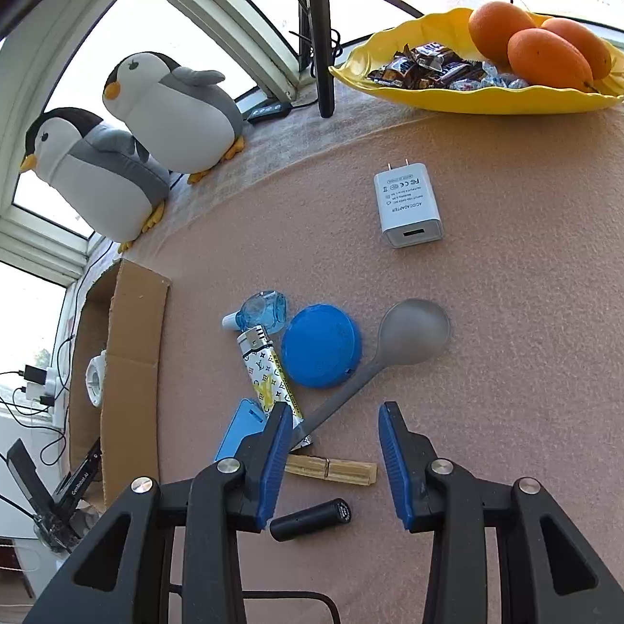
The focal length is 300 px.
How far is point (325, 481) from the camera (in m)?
0.159
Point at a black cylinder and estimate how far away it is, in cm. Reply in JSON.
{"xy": [334, 512], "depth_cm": 13.9}
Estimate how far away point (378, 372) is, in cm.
16.0
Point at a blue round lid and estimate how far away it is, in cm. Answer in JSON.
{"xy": [321, 352], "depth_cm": 16.6}
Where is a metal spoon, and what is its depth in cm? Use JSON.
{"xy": [414, 330], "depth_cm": 15.7}
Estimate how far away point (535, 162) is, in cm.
14.1
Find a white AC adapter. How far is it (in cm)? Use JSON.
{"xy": [409, 213], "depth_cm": 15.2}
